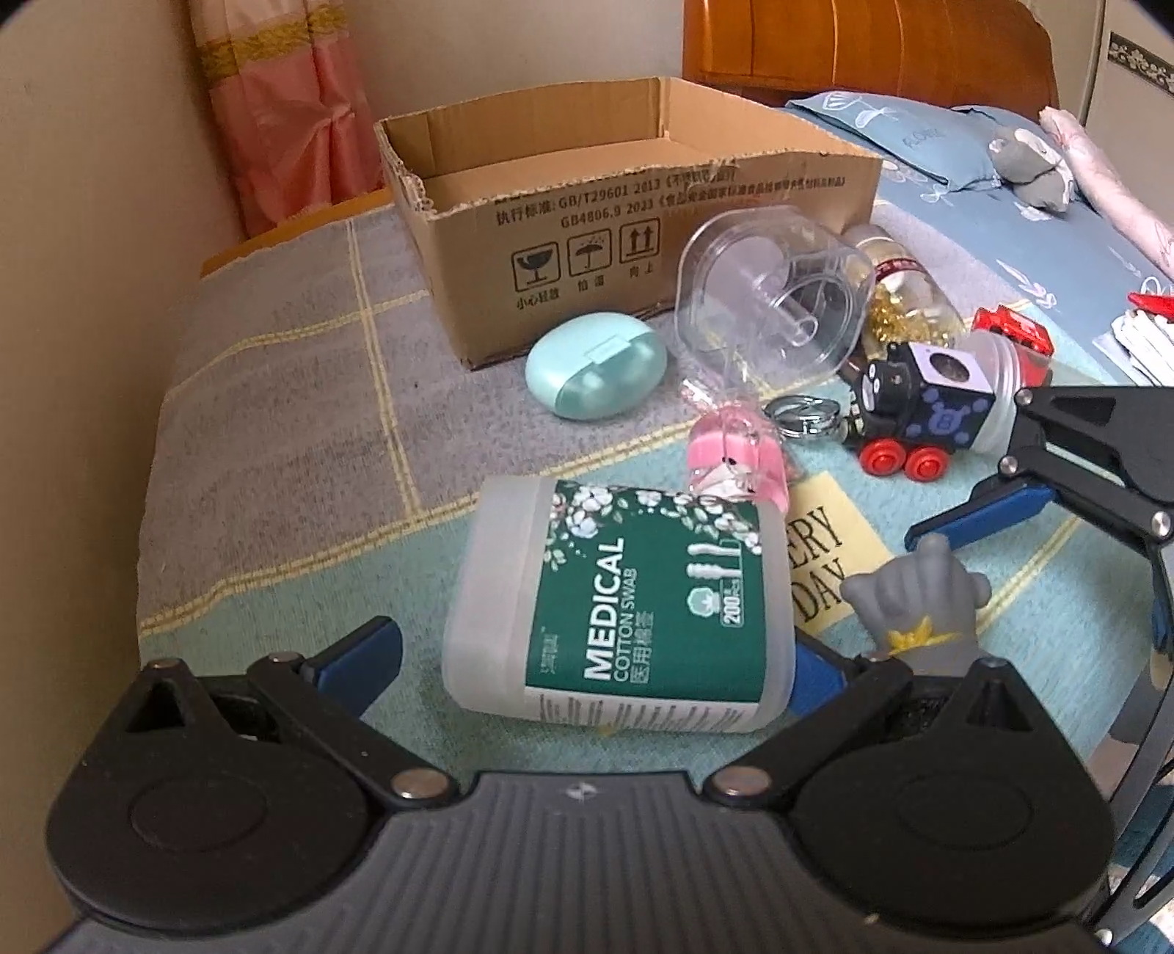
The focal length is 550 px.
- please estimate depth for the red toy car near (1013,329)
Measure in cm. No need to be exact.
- The red toy car near (1013,329) sits about 22 centimetres away.
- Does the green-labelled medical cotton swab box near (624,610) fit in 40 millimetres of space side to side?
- no
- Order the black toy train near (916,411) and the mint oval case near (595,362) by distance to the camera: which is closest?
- The black toy train is closer to the camera.
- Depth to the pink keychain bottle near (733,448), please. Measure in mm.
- About 177 millimetres from the camera.
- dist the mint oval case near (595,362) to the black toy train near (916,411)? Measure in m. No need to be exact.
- ~0.12 metres
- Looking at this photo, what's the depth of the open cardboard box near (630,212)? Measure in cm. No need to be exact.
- Somewhere near 21 centimetres.
